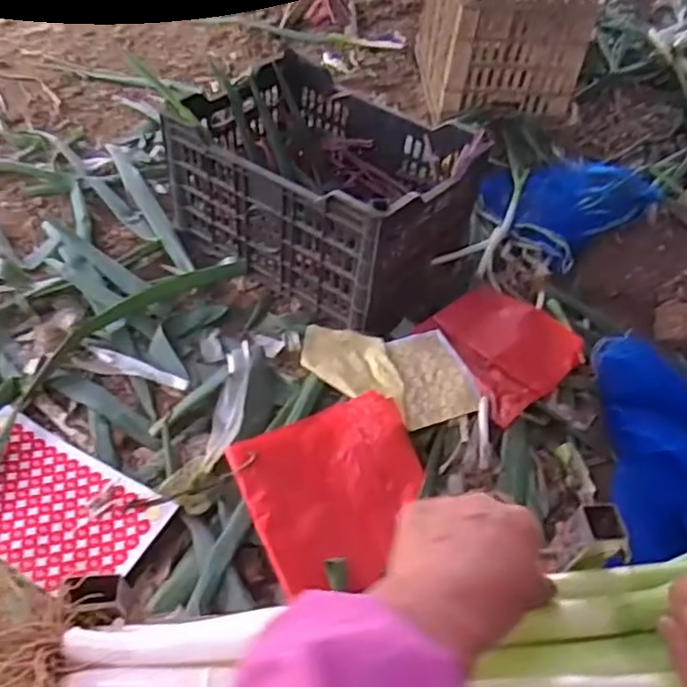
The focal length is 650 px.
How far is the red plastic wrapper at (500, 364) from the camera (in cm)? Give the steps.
Edge pixels: (461, 295), (548, 394)
Real span ≈ 21.3 cm
Apparent span = √((548 - 461)² + (394 - 295)²) = 132 px
Distance from the camera = focal length × real span / apparent span = 650 × 21.3 / 132 = 104.9 cm
